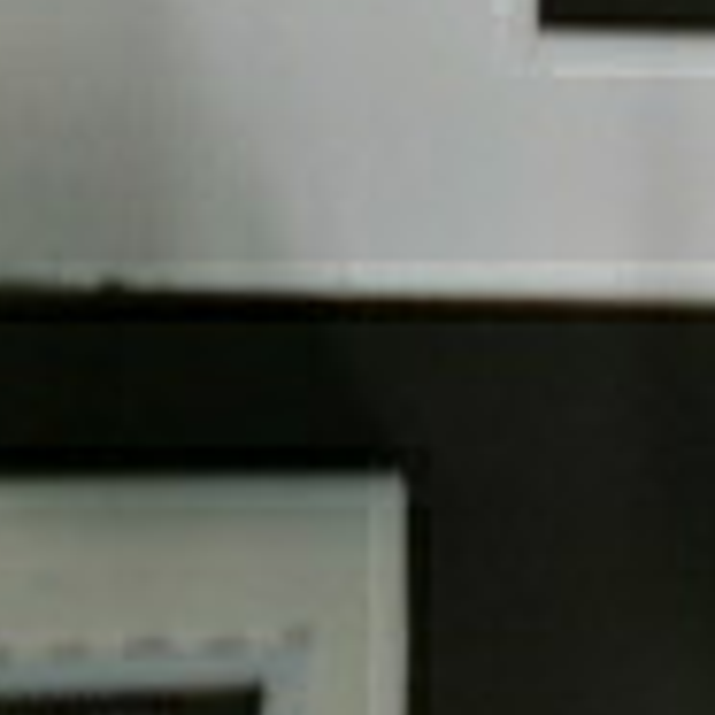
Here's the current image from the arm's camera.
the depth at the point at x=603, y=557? ~91 millimetres
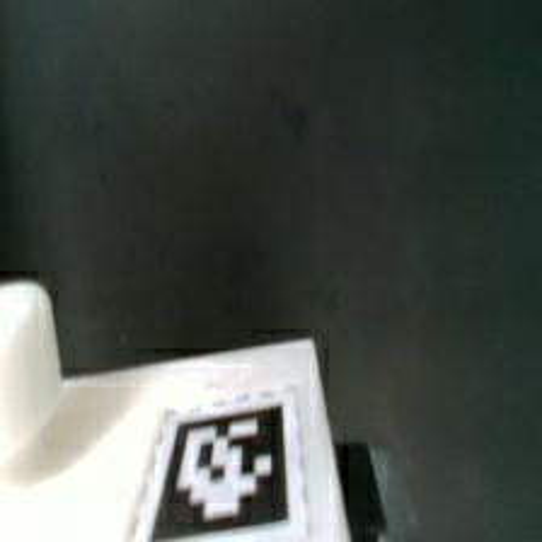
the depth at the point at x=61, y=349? ~142 millimetres
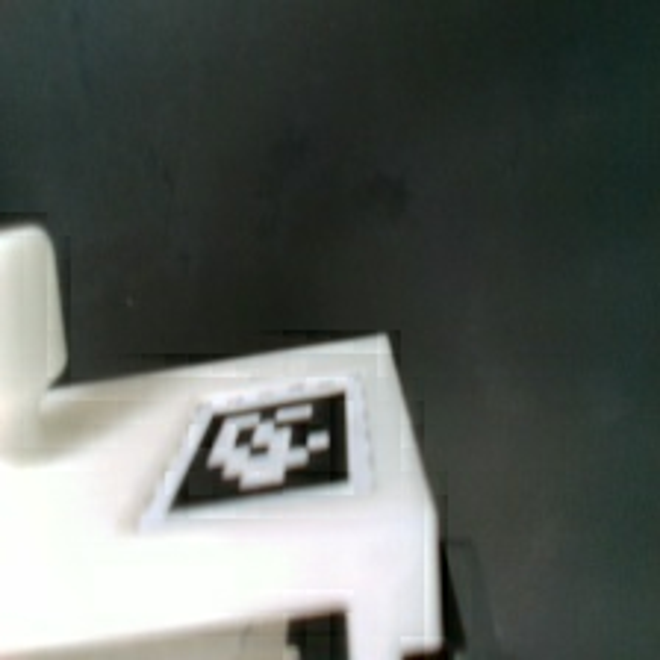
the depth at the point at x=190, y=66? ~123 millimetres
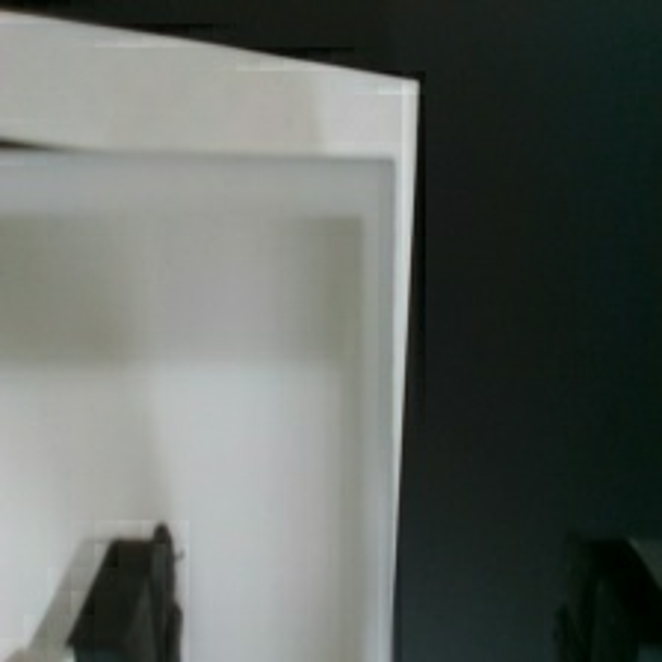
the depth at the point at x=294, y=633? ~187 millimetres
